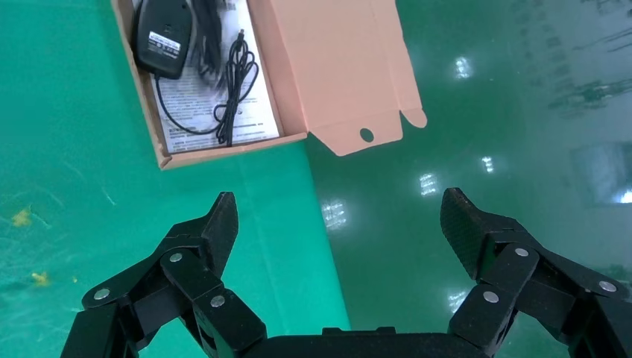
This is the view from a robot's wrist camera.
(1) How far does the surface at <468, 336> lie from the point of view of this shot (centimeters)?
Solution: The depth is 6.9 centimeters.
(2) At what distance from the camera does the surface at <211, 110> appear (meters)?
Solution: Roughly 0.404 meters.
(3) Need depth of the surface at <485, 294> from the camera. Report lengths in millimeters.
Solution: I'd estimate 81 millimeters.
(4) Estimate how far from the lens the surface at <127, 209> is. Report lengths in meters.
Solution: The depth is 0.341 meters.
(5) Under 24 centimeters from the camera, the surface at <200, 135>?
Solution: no
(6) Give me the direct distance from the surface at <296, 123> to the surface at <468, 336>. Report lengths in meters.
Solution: About 0.384 meters.
